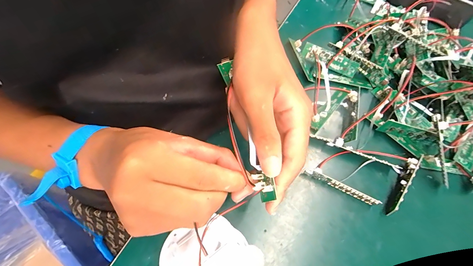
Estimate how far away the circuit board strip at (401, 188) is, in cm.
25.6
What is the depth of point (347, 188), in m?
0.249
